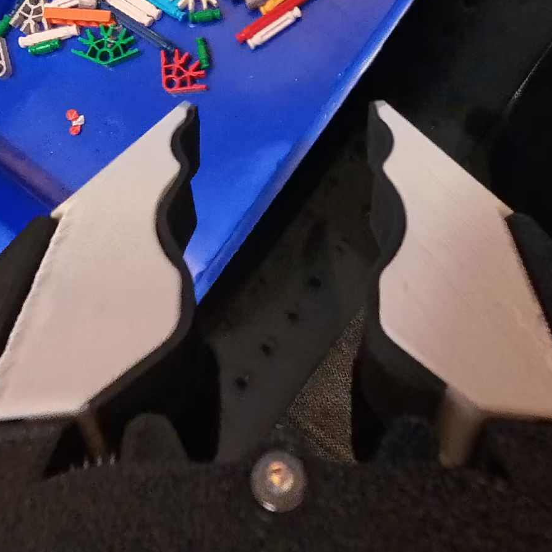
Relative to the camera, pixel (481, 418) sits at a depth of 6.6 centimeters.
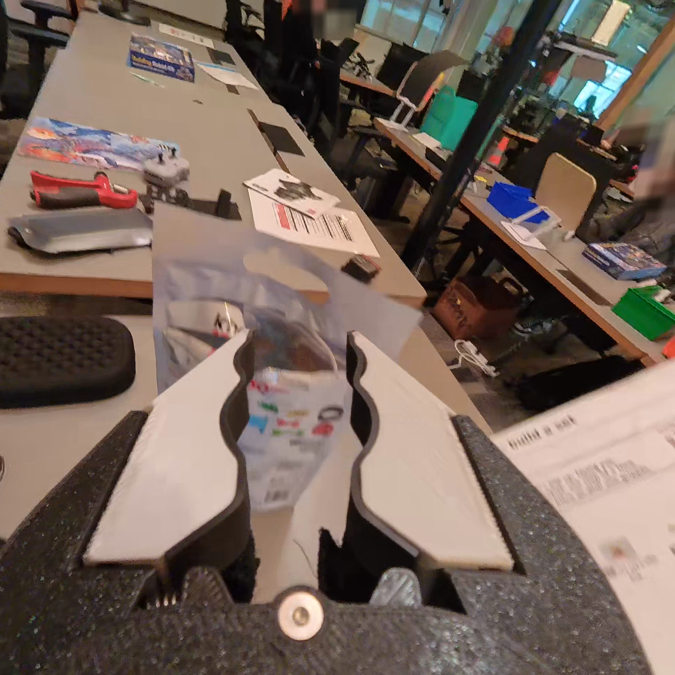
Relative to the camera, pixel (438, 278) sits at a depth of 279.3 centimeters.
